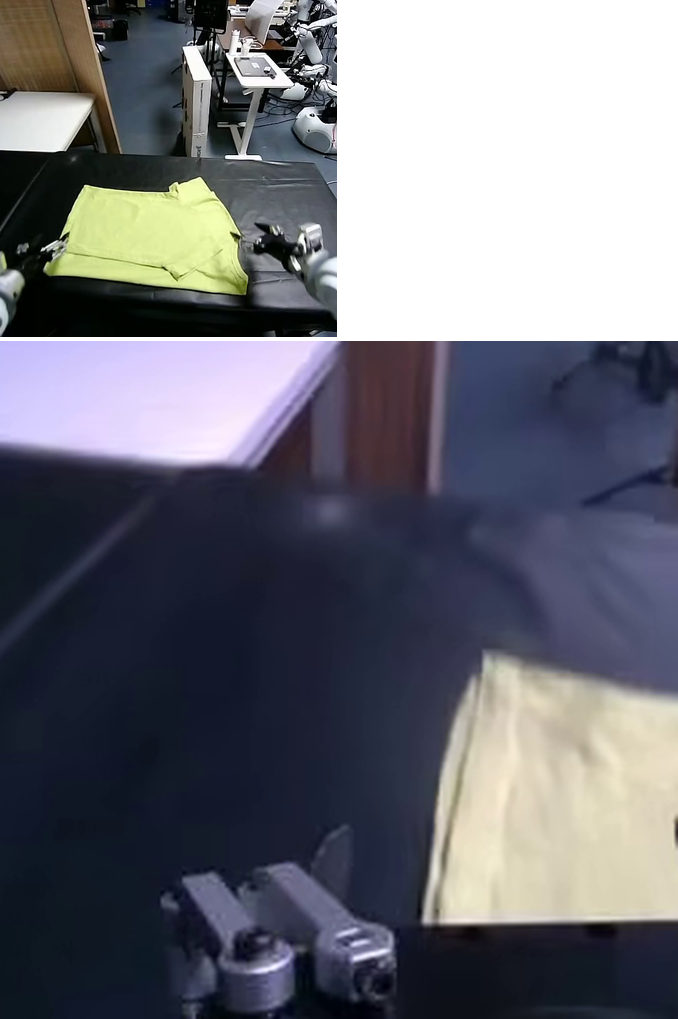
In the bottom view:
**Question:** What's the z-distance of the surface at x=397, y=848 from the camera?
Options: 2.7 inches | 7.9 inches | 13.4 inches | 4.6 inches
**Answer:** 13.4 inches

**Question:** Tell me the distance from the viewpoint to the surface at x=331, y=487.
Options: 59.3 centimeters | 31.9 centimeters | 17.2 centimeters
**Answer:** 59.3 centimeters

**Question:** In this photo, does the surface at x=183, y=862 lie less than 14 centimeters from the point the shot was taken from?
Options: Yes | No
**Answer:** No

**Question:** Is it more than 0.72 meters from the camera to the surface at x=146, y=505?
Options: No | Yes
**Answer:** No

